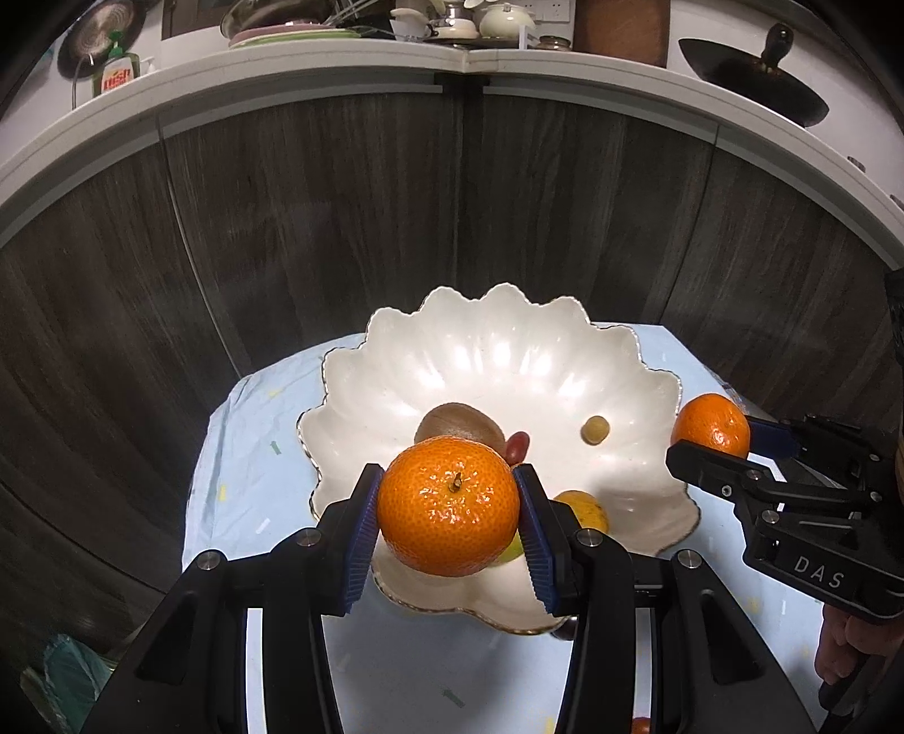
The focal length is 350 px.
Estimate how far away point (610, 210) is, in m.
0.391
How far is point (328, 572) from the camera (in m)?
0.067
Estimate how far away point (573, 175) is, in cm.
39.6
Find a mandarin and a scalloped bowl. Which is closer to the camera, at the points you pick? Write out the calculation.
Mandarin: at (448, 507), depth ≈ 8.9 cm
Scalloped bowl: at (509, 362), depth ≈ 32.2 cm
Depths: 8.9 < 32.2
Closer: mandarin
